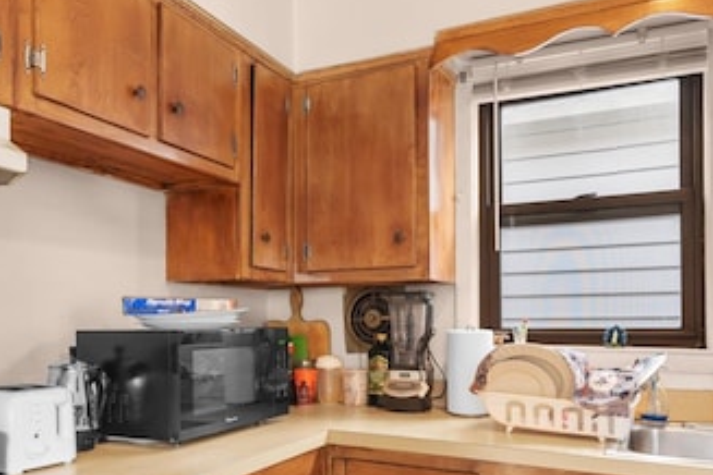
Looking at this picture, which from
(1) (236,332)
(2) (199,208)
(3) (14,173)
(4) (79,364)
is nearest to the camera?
(3) (14,173)

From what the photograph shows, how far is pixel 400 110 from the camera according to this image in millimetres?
2290

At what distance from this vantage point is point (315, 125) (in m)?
2.41

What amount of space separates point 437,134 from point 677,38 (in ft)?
2.79

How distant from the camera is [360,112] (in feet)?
7.71

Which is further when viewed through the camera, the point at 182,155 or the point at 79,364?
the point at 182,155

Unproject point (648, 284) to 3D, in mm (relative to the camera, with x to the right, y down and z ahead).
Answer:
(1052, 174, 2198)

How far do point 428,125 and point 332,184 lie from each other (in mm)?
408

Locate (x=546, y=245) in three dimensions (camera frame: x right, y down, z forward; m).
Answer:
(0.73, 0.04, 2.38)

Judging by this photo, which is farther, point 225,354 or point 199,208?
point 199,208

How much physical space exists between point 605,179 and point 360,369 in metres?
1.18

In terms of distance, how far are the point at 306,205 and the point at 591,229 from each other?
108 centimetres

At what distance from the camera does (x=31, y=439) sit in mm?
1327

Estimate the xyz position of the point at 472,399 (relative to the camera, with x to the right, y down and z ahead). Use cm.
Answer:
(39, 55, 203)

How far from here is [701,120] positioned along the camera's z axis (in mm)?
2169

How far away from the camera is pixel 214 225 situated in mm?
2131

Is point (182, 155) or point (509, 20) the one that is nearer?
point (182, 155)

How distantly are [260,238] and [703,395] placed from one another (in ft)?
5.09

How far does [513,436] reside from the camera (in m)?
1.65

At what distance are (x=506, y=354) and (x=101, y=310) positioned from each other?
1.24m

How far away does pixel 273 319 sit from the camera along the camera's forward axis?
2.64m

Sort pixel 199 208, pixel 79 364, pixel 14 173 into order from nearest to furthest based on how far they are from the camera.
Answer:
1. pixel 14 173
2. pixel 79 364
3. pixel 199 208

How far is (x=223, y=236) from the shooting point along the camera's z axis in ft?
6.91
